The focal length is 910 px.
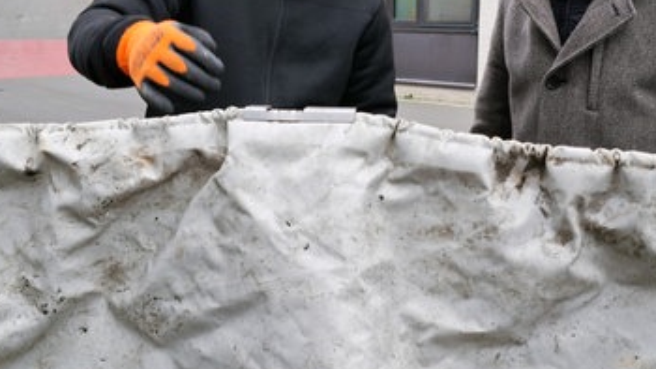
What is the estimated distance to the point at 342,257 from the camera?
1.30m

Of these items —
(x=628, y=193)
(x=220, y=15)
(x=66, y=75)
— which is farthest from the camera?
(x=66, y=75)

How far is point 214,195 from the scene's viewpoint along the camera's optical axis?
1.32m

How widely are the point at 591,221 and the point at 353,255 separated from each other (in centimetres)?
35

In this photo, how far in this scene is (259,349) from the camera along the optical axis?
1316 mm

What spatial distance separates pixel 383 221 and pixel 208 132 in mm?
287

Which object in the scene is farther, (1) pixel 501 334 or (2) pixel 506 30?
(2) pixel 506 30

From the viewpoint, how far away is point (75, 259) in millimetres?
1396

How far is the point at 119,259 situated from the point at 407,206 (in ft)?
1.46

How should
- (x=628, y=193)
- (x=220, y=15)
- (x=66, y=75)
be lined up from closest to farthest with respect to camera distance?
(x=628, y=193) → (x=220, y=15) → (x=66, y=75)

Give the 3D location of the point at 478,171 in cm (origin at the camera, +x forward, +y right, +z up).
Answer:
(131, 22, 2)

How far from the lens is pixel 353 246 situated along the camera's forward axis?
131cm

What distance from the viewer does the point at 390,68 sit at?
107 inches

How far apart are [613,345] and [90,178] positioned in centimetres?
81

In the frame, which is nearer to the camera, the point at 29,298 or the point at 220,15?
the point at 29,298

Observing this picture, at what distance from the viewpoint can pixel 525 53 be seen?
2.32m

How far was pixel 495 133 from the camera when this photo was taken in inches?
104

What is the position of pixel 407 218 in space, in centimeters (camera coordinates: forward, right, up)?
(133, 12, -5)

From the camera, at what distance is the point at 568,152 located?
4.27ft

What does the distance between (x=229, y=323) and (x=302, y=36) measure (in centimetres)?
124

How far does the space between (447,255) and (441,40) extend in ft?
39.3

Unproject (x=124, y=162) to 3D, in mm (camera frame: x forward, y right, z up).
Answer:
(1357, -304, 34)

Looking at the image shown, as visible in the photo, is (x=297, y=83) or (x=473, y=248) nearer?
(x=473, y=248)
